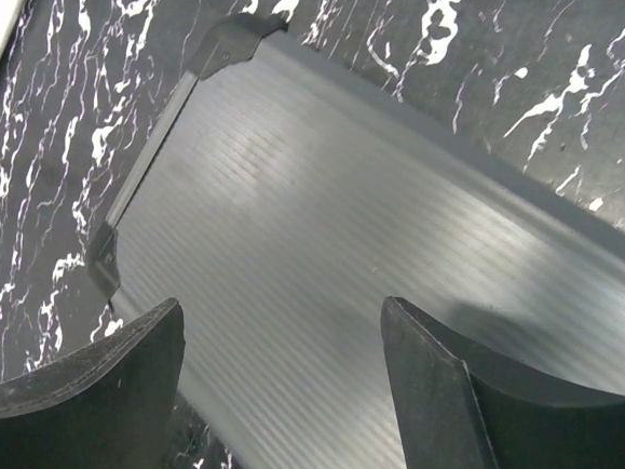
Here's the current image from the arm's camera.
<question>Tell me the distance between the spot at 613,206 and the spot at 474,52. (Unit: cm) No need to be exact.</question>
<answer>~13 centimetres</answer>
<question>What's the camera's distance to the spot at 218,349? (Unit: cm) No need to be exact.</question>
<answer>~27 centimetres</answer>
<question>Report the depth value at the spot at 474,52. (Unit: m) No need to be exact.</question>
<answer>~0.31 metres</answer>
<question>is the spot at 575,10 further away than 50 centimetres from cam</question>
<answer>No</answer>
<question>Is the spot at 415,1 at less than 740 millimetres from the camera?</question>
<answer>Yes</answer>
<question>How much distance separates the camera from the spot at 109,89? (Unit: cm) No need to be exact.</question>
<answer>~48 centimetres</answer>
